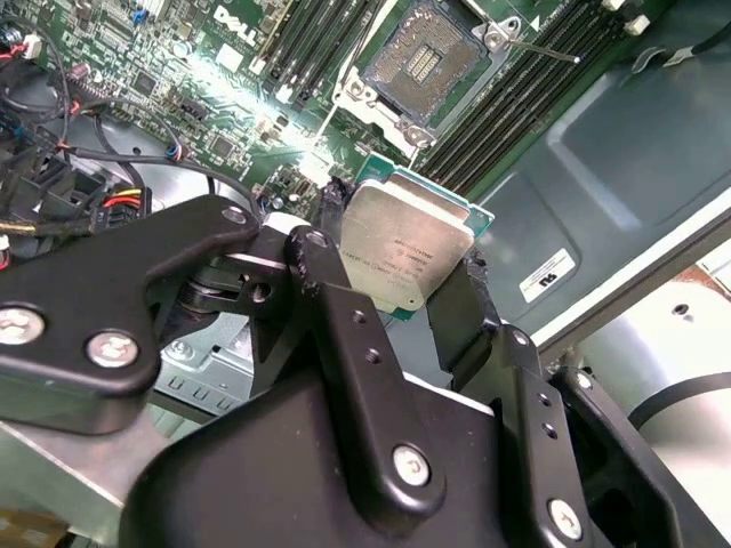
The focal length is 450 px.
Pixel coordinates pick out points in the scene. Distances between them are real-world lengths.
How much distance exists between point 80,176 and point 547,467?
0.934ft

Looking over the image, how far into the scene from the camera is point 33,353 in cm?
5.6

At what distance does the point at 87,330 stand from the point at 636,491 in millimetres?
107

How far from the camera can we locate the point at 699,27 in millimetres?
227

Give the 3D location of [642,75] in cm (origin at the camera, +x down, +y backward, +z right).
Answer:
(-10.9, -25.0, 15.5)

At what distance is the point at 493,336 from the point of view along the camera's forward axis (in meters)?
0.12

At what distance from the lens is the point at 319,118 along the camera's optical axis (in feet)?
0.96

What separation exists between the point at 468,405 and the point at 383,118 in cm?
22.9

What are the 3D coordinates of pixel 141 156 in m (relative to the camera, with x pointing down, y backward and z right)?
(-0.075, -0.291, -0.145)

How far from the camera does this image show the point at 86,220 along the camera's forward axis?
24.6 cm

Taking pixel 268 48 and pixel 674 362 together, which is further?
pixel 674 362

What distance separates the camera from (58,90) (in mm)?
279

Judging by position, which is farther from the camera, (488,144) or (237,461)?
(488,144)

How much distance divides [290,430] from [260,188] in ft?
0.90

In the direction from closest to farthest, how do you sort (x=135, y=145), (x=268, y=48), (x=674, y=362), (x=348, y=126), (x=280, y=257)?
(x=280, y=257), (x=268, y=48), (x=348, y=126), (x=135, y=145), (x=674, y=362)

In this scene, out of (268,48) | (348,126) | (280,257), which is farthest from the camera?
(348,126)

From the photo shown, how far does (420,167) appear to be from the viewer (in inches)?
12.24

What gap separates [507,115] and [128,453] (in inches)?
11.26

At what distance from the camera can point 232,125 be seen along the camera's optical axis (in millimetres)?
295

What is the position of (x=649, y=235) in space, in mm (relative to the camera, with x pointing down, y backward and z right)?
(-15, -188, 120)

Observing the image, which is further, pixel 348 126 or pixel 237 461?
pixel 348 126

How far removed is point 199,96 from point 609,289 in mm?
257

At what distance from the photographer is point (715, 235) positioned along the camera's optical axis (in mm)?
165
